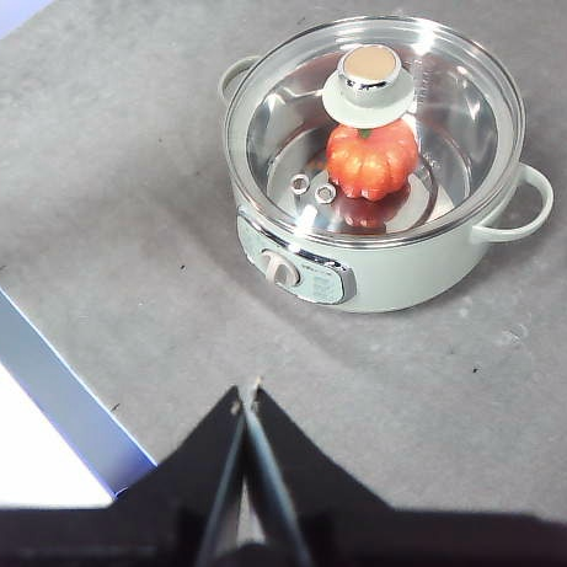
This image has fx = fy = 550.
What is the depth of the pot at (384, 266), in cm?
42.6
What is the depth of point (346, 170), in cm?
48.8
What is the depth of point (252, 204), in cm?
44.8
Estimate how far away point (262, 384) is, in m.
0.51
